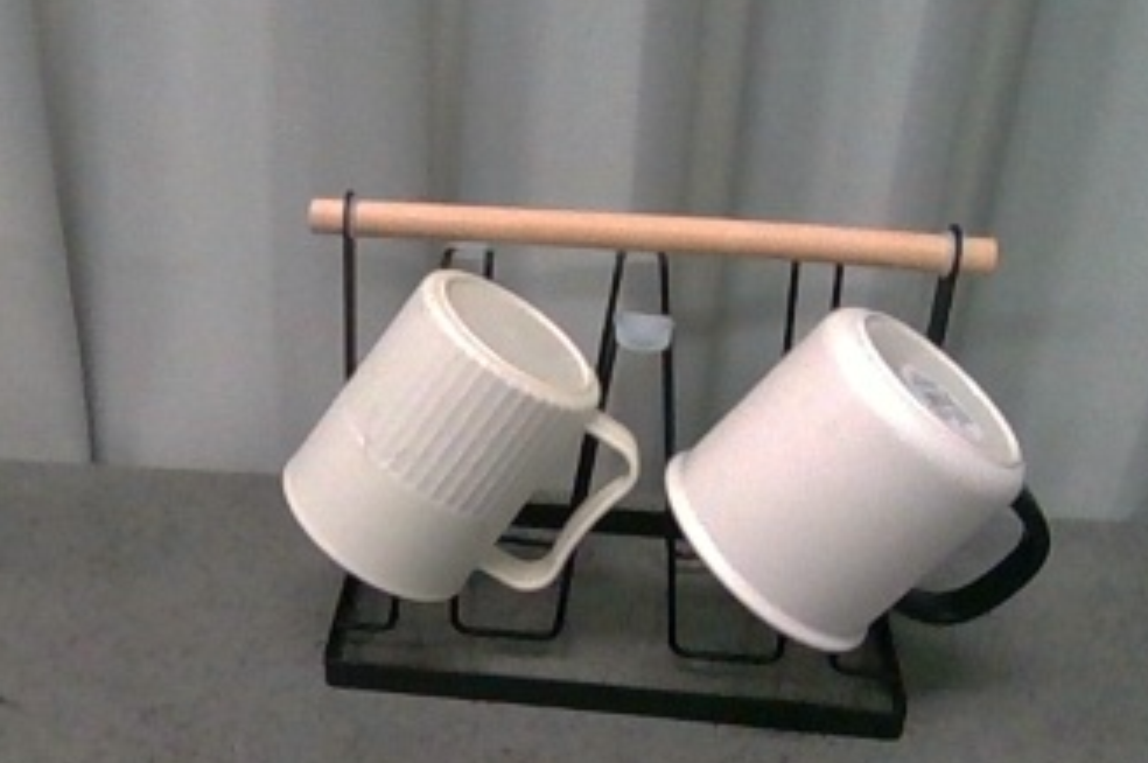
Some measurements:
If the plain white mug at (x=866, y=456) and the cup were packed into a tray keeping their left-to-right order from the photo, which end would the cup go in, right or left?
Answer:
Left.
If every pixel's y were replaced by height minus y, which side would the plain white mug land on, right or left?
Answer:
Right.
